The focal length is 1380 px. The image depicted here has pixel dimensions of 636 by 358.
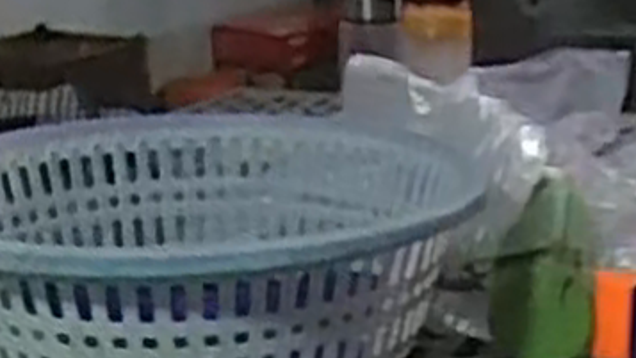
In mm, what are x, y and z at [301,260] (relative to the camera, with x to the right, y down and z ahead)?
(-8, 43, 724)

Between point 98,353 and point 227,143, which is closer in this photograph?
point 98,353

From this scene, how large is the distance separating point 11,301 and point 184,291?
107 millimetres

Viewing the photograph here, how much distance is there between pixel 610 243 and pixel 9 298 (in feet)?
1.524

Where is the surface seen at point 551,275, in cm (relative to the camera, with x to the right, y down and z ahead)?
(15.5, 6.4, 90.5)

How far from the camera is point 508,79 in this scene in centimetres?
117.6

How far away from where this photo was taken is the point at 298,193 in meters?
1.073

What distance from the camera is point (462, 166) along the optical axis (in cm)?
100.1

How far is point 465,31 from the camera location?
1350mm

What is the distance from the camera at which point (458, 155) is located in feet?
3.205

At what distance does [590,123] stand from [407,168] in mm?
303

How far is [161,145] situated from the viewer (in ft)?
3.580

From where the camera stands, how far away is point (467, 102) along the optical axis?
1084 millimetres

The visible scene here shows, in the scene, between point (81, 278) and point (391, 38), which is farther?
point (391, 38)

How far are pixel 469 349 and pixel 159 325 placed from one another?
27.4 cm

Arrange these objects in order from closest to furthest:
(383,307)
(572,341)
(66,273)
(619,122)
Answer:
(66,273) → (383,307) → (572,341) → (619,122)

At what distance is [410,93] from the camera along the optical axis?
1.123 metres

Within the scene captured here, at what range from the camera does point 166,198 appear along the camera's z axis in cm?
110.0

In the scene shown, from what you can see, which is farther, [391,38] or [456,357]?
[391,38]

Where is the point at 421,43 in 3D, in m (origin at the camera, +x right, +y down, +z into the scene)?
(0.104, -0.137, 1.389)

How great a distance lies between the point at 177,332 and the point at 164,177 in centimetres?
35.6

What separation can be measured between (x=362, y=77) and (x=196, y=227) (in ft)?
0.615

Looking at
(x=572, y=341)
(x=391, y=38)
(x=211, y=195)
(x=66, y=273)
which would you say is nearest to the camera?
(x=66, y=273)
